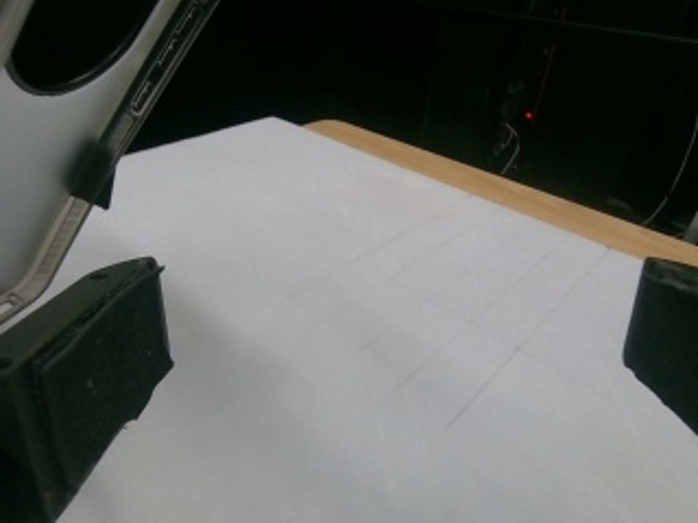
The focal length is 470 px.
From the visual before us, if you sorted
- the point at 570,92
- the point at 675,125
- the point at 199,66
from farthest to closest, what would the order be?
the point at 570,92
the point at 675,125
the point at 199,66

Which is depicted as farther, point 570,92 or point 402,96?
point 570,92

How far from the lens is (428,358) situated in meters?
0.250

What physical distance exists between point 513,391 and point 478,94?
1.430 m

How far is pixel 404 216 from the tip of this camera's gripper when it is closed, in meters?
0.271

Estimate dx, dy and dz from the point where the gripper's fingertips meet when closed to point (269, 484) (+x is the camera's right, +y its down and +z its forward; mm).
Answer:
(-42, 81, 77)

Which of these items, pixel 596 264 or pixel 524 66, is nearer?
pixel 596 264

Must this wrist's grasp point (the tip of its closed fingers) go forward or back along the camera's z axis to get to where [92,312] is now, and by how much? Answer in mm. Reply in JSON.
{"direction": "back", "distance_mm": 42}

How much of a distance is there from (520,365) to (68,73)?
0.761ft

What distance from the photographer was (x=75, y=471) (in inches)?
2.49

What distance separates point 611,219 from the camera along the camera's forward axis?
1.403 ft

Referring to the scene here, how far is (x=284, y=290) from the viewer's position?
293 mm

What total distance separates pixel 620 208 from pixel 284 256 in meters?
1.634

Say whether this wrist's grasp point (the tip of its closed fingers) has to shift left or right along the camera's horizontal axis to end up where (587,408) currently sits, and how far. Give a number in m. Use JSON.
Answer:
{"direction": "right", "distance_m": 0.106}

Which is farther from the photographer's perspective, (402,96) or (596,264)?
(402,96)

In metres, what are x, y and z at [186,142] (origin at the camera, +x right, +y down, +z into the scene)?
(-0.166, -0.121, 0.485)

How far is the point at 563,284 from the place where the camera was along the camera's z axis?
31.2cm

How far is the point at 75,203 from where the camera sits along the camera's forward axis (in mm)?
189

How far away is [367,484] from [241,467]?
52 millimetres

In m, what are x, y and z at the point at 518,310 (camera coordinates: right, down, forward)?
(0.103, 0.030, 0.287)

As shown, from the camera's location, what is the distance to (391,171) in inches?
17.84

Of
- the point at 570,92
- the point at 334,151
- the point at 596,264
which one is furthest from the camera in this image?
the point at 570,92

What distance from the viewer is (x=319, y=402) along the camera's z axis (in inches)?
8.81

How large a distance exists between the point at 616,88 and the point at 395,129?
0.702m

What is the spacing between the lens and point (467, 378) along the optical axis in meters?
0.240

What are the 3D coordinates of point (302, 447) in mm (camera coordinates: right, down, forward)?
(-20, 80, 203)

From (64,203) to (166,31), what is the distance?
8.2cm
